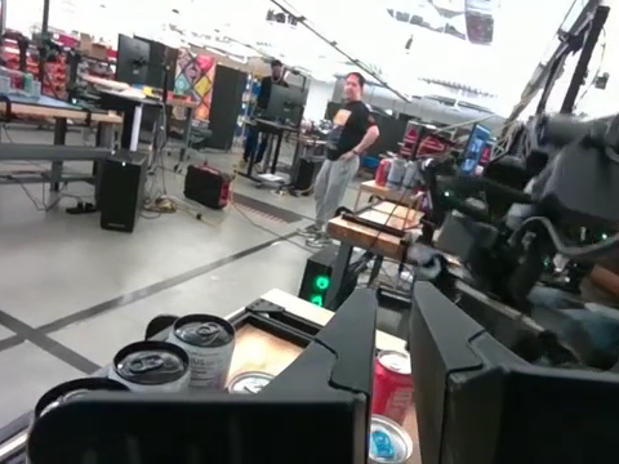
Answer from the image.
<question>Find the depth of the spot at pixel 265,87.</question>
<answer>Roughly 529.0 cm.</answer>
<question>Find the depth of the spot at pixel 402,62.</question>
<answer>Roughly 486.2 cm.</answer>
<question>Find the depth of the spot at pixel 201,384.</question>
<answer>Roughly 35.9 cm.</answer>
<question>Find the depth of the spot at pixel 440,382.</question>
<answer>Roughly 7.6 cm.</answer>
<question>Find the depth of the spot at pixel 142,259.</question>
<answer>Roughly 315.4 cm.</answer>
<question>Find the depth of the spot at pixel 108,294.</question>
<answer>Roughly 258.2 cm.</answer>
